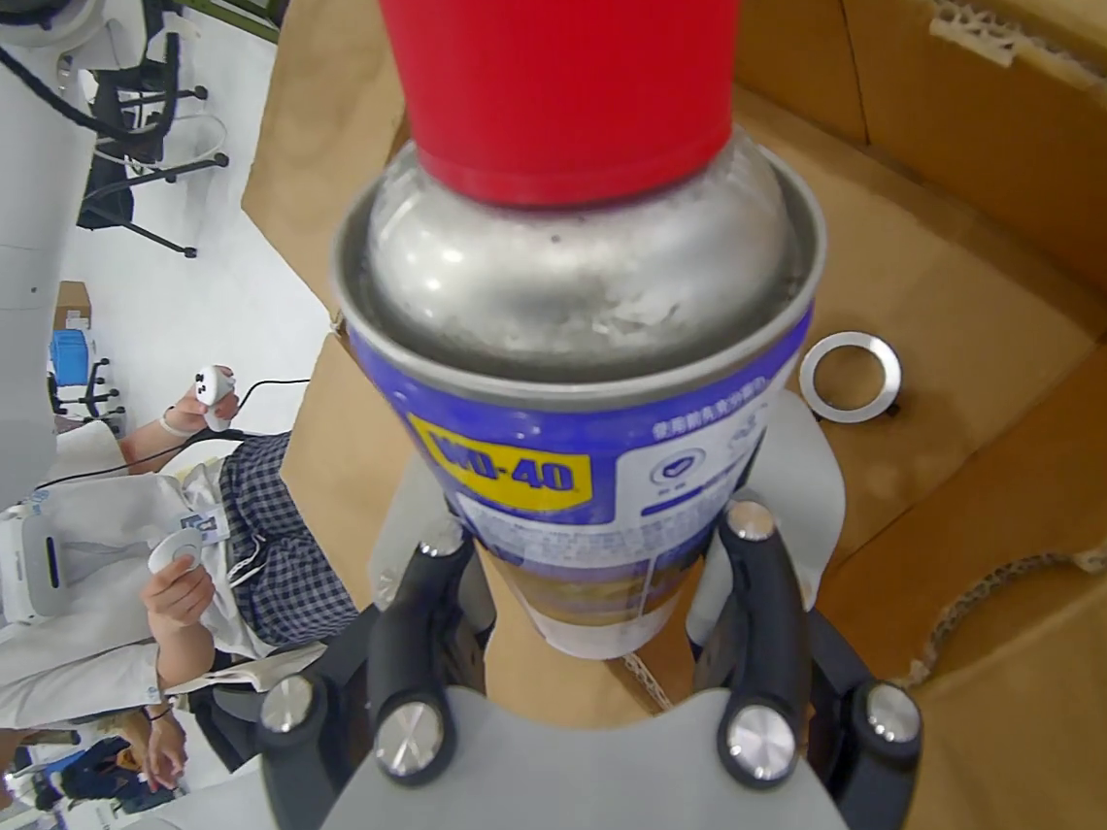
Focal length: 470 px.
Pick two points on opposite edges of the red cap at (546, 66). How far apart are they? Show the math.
Real span ≈ 3.4 cm
Edge pixels: (398, 66), (731, 66)
Apparent span = 731 − 398 = 333 px
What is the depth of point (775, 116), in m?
0.262
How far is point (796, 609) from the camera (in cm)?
7.3
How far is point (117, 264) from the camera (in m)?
2.557
